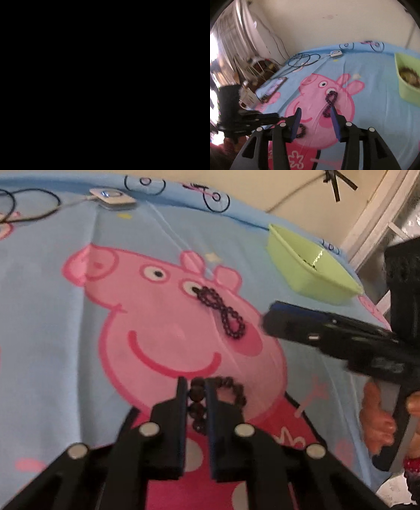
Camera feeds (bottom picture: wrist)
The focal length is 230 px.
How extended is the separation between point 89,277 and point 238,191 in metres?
0.431

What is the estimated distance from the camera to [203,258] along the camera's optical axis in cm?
29.7

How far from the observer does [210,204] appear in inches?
16.81

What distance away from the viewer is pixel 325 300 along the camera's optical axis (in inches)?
14.39

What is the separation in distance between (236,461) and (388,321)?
31.10 inches

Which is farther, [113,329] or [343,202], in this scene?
[343,202]

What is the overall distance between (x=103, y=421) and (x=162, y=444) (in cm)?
7.3

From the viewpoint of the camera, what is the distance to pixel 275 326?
0.156 m

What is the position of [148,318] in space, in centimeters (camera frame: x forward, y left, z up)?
(19.6, 5.4, 1.9)

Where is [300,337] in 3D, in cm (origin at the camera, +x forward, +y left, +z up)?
(14.7, -6.1, 0.1)

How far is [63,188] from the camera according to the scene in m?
0.291

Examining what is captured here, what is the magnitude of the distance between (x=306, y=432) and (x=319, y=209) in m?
0.644

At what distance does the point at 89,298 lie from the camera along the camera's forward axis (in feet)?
0.596

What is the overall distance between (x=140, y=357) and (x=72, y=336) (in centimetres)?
5.6

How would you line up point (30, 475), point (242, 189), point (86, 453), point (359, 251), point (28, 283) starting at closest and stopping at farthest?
point (86, 453), point (30, 475), point (28, 283), point (242, 189), point (359, 251)

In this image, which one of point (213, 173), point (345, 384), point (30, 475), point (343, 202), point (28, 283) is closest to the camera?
point (30, 475)

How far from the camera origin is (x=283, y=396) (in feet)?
0.660

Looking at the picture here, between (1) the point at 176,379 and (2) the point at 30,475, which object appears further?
(1) the point at 176,379

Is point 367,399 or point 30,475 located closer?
point 30,475

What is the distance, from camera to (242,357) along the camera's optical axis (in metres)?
0.211

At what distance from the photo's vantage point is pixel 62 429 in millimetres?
112

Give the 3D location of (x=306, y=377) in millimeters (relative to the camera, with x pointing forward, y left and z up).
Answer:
(229, -103, -40)

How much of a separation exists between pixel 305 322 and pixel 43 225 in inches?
12.76
